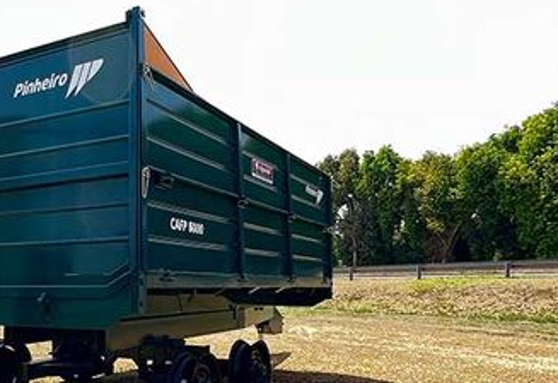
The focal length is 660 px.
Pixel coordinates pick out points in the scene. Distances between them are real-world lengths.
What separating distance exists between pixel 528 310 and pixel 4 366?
17887 mm

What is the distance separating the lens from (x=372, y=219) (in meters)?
57.7

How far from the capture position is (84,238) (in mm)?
4843

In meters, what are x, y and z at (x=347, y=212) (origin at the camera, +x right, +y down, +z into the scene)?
(5.28, 1.80, 59.11)

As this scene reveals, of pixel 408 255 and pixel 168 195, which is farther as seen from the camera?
pixel 408 255

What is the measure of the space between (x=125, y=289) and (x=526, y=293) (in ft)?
65.2

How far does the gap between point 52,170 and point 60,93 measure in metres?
0.63

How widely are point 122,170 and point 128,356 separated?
172cm

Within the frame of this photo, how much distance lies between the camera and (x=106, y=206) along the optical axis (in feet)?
15.7

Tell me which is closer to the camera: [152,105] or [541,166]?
[152,105]

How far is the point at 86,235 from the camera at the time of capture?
4849 mm

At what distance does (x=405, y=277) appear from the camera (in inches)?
1157

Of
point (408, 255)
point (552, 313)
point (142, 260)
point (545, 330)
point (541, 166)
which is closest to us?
point (142, 260)

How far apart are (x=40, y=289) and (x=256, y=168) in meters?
2.86

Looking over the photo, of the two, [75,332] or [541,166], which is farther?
[541,166]

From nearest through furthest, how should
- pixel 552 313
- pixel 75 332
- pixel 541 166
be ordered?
pixel 75 332, pixel 552 313, pixel 541 166

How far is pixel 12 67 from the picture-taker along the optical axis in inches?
208

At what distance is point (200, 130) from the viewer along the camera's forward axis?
5.83m

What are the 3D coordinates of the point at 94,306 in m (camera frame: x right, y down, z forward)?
(-1.36, 0.85, 4.70)

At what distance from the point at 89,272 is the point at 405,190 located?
52426mm

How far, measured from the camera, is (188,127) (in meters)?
5.59

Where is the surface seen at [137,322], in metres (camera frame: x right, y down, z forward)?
(-1.19, 1.09, 5.38)

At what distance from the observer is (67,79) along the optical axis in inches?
200
